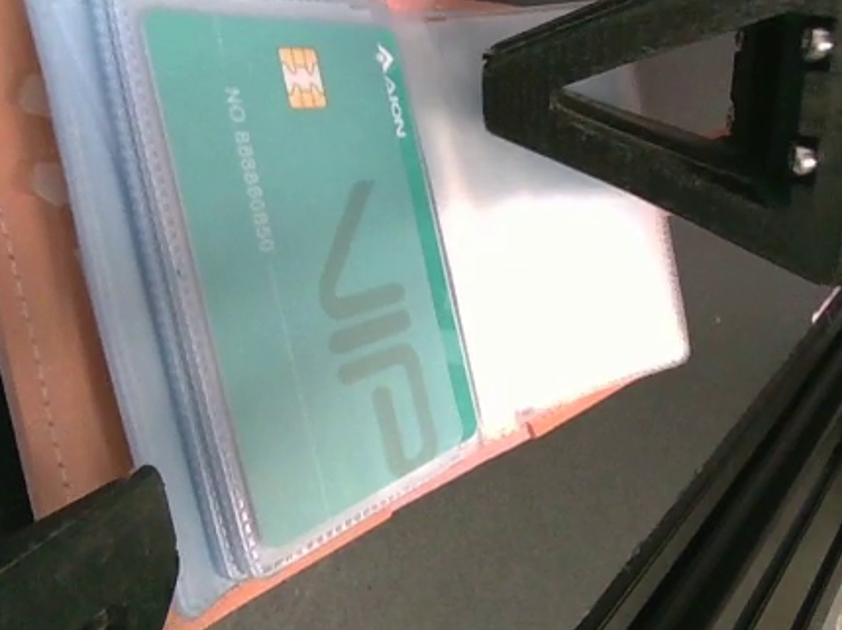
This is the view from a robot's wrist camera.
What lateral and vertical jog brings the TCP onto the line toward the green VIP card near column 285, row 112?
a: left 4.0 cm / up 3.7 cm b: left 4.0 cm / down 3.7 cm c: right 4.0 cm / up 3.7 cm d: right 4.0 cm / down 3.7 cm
a
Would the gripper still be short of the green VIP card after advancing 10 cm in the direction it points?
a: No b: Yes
a
